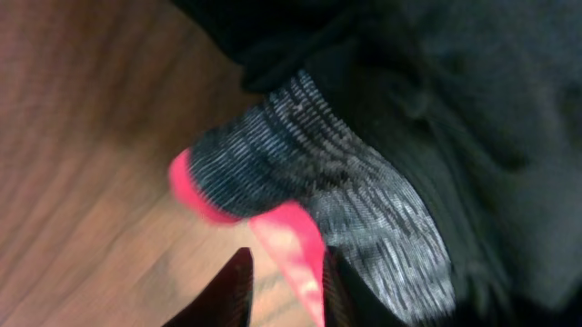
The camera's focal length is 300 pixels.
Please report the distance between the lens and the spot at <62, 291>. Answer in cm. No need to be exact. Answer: 12 centimetres
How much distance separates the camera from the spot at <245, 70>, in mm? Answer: 87 millimetres
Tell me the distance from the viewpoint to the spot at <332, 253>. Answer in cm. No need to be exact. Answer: 9 centimetres
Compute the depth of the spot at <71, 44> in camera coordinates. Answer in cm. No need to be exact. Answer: 8 centimetres
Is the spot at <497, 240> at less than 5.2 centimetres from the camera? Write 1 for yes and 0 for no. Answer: 0
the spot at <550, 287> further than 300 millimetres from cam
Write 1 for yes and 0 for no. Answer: 0
